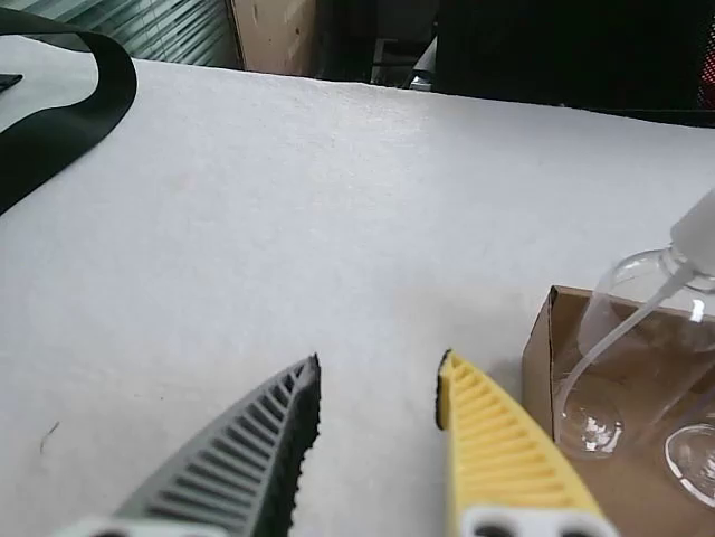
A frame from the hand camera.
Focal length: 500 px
more remote of pixel (270, 65) and pixel (649, 54) - Pixel (270, 65).
dist pixel (149, 399) to pixel (134, 505) - 0.187 metres.
pixel (134, 505) depth estimate - 0.081 metres.
pixel (78, 36) vs pixel (508, 28) farther - Pixel (508, 28).
pixel (656, 446) camera distance - 0.236 metres.
lens-to-pixel (149, 399) distance - 0.252 metres.
